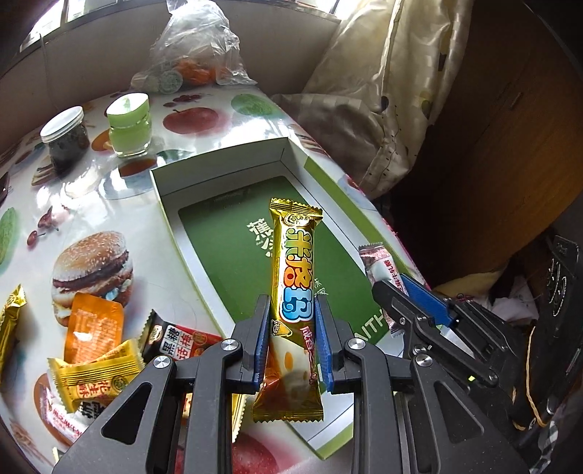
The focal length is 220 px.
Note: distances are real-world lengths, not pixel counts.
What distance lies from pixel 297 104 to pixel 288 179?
1.341 feet

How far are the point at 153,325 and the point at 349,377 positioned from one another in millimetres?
121

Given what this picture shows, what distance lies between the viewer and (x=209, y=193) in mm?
199

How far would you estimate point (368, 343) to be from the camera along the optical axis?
0.253 ft

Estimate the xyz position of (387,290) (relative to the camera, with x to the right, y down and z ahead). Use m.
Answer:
(0.068, 0.032, 0.145)

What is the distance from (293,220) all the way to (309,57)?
62.2cm

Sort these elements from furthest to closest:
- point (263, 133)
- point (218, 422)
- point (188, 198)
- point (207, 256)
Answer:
point (263, 133)
point (188, 198)
point (207, 256)
point (218, 422)

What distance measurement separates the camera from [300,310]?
0.348 ft

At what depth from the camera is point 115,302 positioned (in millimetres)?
116

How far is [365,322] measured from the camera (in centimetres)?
17.4

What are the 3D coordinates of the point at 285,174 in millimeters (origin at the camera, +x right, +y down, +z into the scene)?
(-4, -77, 238)

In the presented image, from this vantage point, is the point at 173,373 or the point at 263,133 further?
the point at 263,133

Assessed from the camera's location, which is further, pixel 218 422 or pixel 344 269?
pixel 344 269

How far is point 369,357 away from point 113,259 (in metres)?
0.191

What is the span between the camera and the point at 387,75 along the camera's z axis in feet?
1.246

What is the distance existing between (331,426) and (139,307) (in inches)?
6.58

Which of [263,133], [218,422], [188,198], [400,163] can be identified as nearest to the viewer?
[218,422]

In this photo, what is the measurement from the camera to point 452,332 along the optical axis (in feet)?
0.577

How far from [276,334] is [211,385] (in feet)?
0.156

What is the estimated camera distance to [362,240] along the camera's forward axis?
20.2 cm

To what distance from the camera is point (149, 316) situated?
121 mm

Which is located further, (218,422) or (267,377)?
(267,377)

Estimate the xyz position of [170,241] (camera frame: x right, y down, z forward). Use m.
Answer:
(-0.099, -0.003, 0.167)
